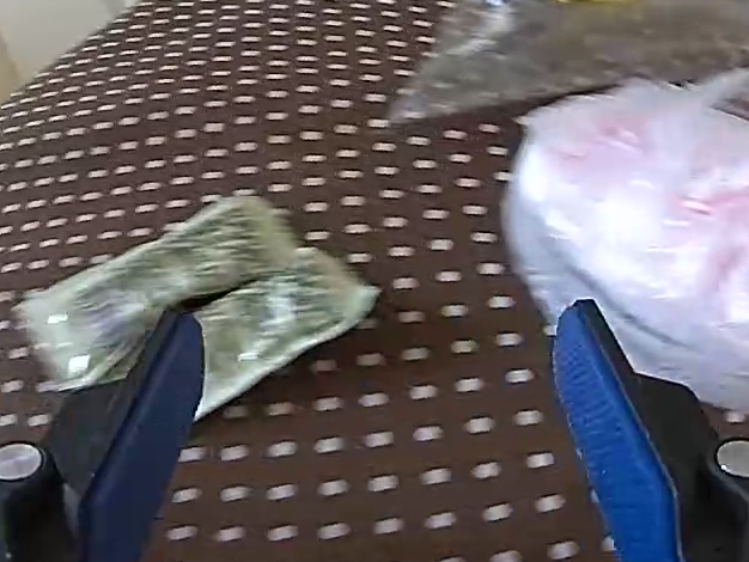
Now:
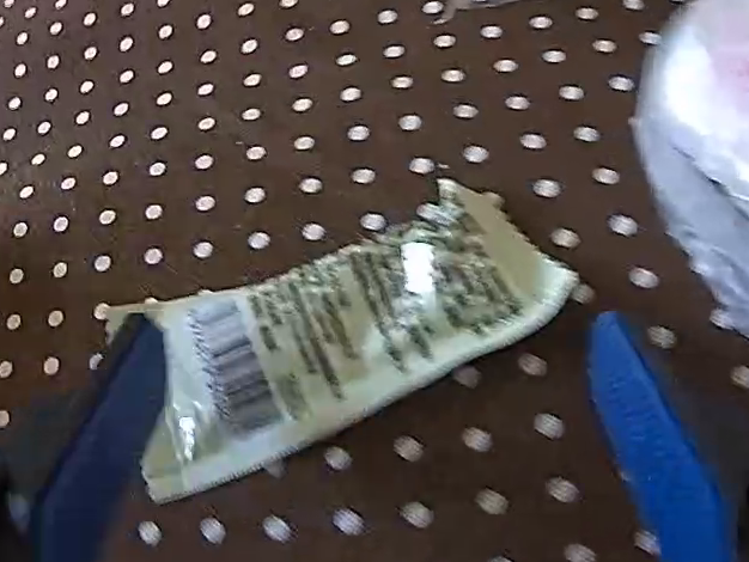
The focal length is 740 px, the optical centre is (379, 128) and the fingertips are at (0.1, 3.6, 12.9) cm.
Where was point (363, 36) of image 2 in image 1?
[325, 142]
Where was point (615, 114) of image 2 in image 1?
[496, 195]
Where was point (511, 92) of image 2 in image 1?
[425, 181]
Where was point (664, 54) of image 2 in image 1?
[524, 150]
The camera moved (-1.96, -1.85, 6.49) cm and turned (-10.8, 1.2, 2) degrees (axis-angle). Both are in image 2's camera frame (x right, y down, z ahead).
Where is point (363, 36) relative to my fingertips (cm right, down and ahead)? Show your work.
Match in image 1: (325, 142)
Lens distortion: small
Without the rotation = (325, 142) rotated by (10.8, -1.2, -2) degrees = (307, 3)
Parallax in x = 307 - 363 = -56 px
Pixels from centre = 307 - 379 = -72 px
Depth = (focal length * move right - pixels from centre * move ahead) / parallax = (740 * (-1.96) - (-72) * 6.49) / (-56) = (-1450.4 - (-467.28)) / (-56) = -983.12 / (-56) = 17.6 cm
Right of the camera = (x - centre x) * depth / focal length = (363 - 379) * 17.6 / 740 = -0.4 cm
Down from the camera = (y - centre y) * depth / focal length = (36 - 128) * 17.6 / 740 = -2.2 cm
From the fingertips = (right, down, depth) - fingertips = (-0.4, -2.2, 17.6) - (0.1, 3.6, 12.9) = (-0.5, -5.8, 4.7) cm
Would closing now pinch that exact spot? no
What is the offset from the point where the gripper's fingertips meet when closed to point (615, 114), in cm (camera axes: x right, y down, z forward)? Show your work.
Match in image 1: (496, 195)
Lens distortion: small
Without the rotation = (496, 195) rotated by (10.8, -1.2, -2) degrees = (480, 51)
Parallax in x = 480 - 615 = -135 px
Pixels from centre = 480 - 379 = 101 px
Depth = (focal length * move right - pixels from centre * move ahead) / parallax = (740 * (-1.96) - 101 * 6.49) / (-135) = (-1450.4 - 655.49) / (-135) = -2105.89 / (-135) = 15.6 cm
Right of the camera ~ 5.2 cm
Down from the camera ~ -0.3 cm
From the fingertips = (right, down, depth) - fingertips = (5.2, -0.3, 15.6) - (0.1, 3.6, 12.9) = (5.1, -3.9, 2.7) cm
Would closing now pinch that exact spot? no
